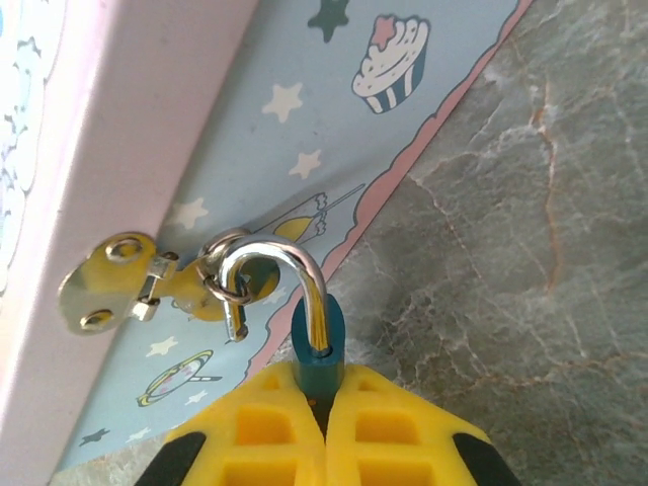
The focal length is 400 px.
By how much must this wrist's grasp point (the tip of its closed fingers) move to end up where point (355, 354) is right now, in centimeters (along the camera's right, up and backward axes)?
(0.7, 0.3, -1.7)

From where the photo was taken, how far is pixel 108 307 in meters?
0.069

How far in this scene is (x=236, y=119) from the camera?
61 millimetres

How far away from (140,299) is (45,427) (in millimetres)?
41

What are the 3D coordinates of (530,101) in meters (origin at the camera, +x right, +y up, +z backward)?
(0.042, 0.029, -0.081)

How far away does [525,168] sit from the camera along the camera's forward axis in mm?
82

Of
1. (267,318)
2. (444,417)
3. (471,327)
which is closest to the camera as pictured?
(444,417)

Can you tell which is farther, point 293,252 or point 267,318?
point 267,318

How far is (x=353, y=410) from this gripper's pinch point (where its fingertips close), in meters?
0.023

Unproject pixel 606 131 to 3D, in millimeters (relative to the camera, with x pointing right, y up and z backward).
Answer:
(52, 20, -73)

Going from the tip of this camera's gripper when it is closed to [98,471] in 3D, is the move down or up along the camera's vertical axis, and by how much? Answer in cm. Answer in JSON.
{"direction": "down", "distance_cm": 10.3}

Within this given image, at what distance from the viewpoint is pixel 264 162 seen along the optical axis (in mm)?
70

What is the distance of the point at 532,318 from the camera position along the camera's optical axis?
8.1 cm

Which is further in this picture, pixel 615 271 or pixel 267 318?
pixel 267 318

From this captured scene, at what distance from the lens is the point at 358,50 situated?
65 millimetres

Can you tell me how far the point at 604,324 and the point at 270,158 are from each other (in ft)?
0.225

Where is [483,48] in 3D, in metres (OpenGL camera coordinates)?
(0.033, 0.040, -0.083)

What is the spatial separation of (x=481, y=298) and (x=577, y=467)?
0.036 m

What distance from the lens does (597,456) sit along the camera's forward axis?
0.241 feet

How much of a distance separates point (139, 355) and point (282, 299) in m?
0.037

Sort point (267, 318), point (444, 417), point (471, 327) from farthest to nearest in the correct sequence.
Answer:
point (267, 318), point (471, 327), point (444, 417)

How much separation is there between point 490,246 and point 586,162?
24 millimetres

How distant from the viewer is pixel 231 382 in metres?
0.127

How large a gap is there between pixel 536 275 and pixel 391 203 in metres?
0.038

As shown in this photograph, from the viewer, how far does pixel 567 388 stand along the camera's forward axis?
7.7cm

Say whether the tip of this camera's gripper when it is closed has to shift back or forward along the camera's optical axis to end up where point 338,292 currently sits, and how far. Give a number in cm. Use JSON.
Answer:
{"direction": "forward", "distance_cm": 2.1}
